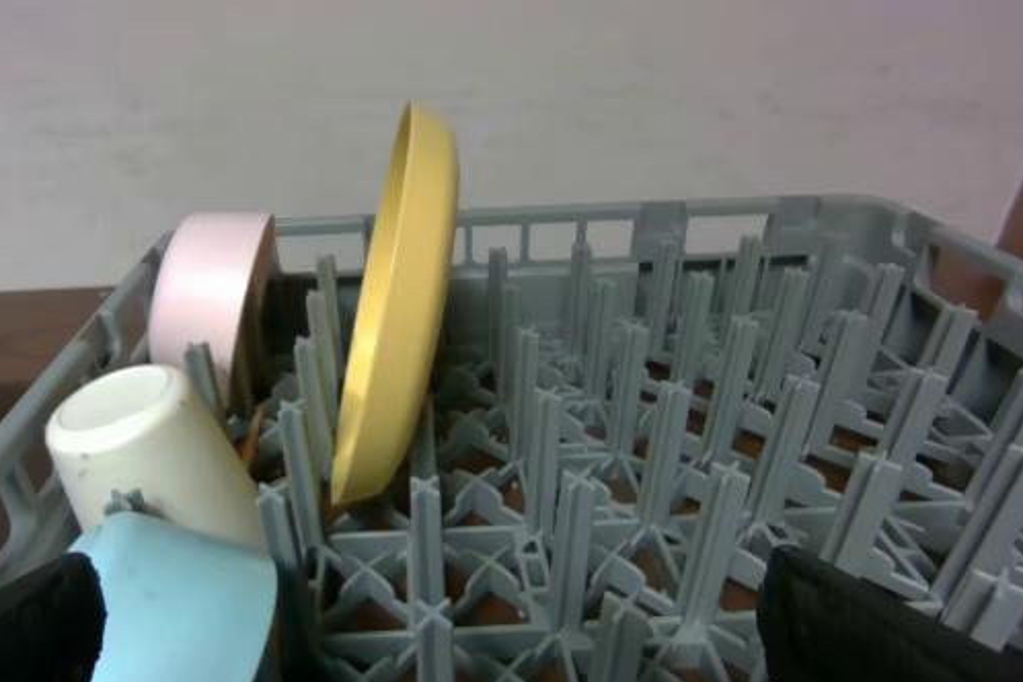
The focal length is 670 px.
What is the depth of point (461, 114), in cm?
55.7
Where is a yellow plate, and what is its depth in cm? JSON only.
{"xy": [407, 270], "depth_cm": 22.2}
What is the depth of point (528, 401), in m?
0.336
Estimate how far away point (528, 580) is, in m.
0.290
